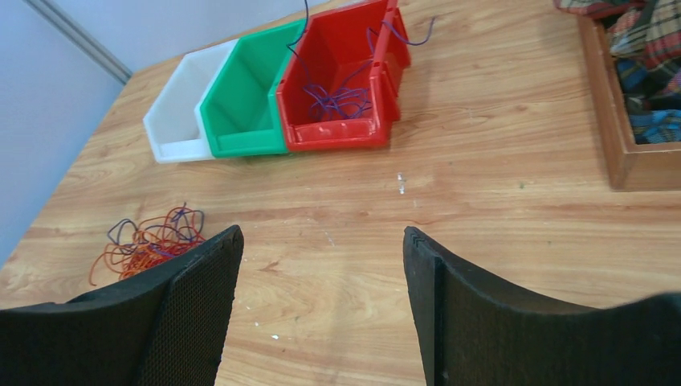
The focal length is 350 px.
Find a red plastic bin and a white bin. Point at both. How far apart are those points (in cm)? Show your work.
Red plastic bin: pixel (334, 51), depth ≈ 47.2 cm
White bin: pixel (176, 134), depth ≈ 53.4 cm
Offset across the image ≈ 26.7 cm
Depth offset = 53.4 - 47.2 = 6.2 cm
Straight-line distance = sqrt(offset across the image^2 + depth offset^2) = sqrt(26.7^2 + 6.2^2) = 27.4 cm
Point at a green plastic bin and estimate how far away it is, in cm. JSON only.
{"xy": [239, 110], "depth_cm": 48.7}
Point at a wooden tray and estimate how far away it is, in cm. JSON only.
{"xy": [644, 165], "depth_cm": 22.8}
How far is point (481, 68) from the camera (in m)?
0.38
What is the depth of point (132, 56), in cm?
83.1
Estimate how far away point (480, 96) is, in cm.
36.1
